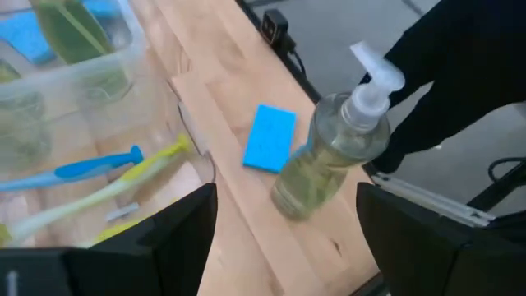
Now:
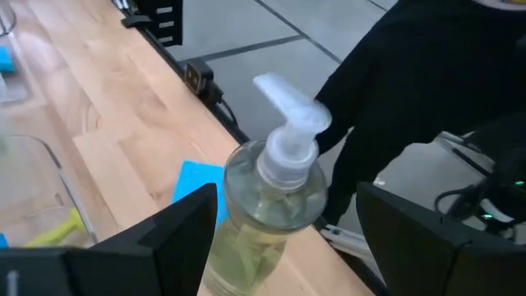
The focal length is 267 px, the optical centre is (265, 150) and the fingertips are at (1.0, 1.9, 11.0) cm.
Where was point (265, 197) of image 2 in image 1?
[342, 134]
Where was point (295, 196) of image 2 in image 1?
[365, 136]
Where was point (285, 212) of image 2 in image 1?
[356, 147]
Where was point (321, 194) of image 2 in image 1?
[385, 139]
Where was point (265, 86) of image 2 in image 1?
[358, 53]
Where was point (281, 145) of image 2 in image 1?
[363, 98]
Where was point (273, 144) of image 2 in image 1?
[356, 96]
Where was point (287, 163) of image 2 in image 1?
[364, 110]
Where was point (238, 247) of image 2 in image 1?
[309, 174]
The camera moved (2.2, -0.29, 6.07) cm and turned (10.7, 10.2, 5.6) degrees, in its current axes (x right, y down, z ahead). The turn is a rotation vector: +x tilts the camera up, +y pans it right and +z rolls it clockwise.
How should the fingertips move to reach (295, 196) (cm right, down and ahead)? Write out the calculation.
Match in image 1: (365, 136)
Lens distortion: small, but there's too little parallax to triangulate reliably
Estimated depth: about 14.0 cm
Right of the camera = (x - centre x) * depth / focal length = (295 - 265) * 14.0 / 267 = 1.6 cm
Down from the camera = (y - centre y) * depth / focal length = (196 - 150) * 14.0 / 267 = 2.4 cm
From the fingertips = (right, down, depth) - fingertips = (1.6, 2.4, 14.0) - (1.0, 1.9, 11.0) = (0.6, 0.5, 3.0) cm
Would the fingertips close on that exact spot? no
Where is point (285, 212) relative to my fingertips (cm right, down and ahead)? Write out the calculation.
Match in image 1: (356, 147)
Lens distortion: small
Without the rotation = (356, 147) rotated by (-10.7, -10.2, -5.6) degrees = (308, 190)
Parallax in x = 308 - 285 = 23 px
Pixels from centre = 308 - 265 = 43 px
Depth = (focal length * move right - pixels from centre * move ahead) / parallax = (267 * 2.2 - 43 * 6.07) / 23 = (587.4 - 261.01) / 23 = 326.39 / 23 = 14.2 cm
Right of the camera = (x - centre x) * depth / focal length = (285 - 265) * 14.2 / 267 = 1.1 cm
Down from the camera = (y - centre y) * depth / focal length = (212 - 150) * 14.2 / 267 = 3.3 cm
From the fingertips = (right, down, depth) - fingertips = (1.1, 3.3, 14.2) - (1.0, 1.9, 11.0) = (0.1, 1.4, 3.2) cm
Would the fingertips close on that exact spot? no
